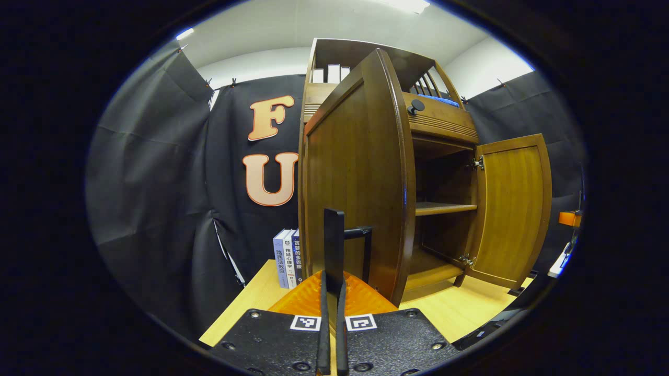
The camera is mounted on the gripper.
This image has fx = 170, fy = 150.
- real distance the spot at [256, 89] to the spot at [394, 258]: 124.7 cm.
- camera-to-spot at [439, 128] distance: 36.8 cm.
- the spot at [320, 97] depth estimate: 35.3 cm.
- the spot at [256, 89] distance to camera: 84.4 cm.
- closer one (the spot at [227, 176], the spot at [394, 258]): The spot at [394, 258].
